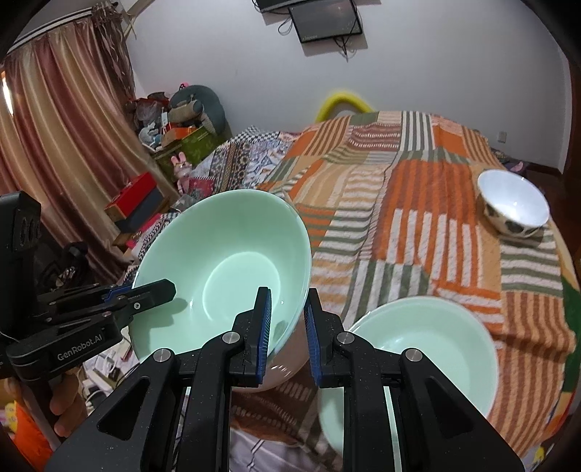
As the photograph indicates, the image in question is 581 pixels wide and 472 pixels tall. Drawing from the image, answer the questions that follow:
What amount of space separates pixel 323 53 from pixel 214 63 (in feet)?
2.597

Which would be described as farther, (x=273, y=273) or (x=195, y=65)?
(x=195, y=65)

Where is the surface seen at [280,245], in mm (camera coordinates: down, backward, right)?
(3, -150, -3)

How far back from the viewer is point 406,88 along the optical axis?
39.80 inches

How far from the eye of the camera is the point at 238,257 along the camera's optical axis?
0.176 m

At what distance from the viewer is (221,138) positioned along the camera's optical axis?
1.568 metres

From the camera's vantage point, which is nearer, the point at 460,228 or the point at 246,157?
the point at 460,228

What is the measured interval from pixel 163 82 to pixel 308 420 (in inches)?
87.85

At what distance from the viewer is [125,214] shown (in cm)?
82.0

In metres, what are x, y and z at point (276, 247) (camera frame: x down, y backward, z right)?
(0.004, -0.154, -0.006)

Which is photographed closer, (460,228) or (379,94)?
(460,228)

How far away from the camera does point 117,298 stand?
121 mm

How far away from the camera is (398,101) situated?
110.2 centimetres

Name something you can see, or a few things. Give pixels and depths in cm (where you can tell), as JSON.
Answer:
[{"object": "small white bowl", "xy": [514, 205]}, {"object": "blanket", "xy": [417, 225], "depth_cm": 27.4}]

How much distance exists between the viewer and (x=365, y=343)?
7.0cm

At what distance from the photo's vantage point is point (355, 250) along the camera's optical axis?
0.299 m

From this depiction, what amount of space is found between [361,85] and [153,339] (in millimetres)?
1559

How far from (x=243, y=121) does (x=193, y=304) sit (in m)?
1.709
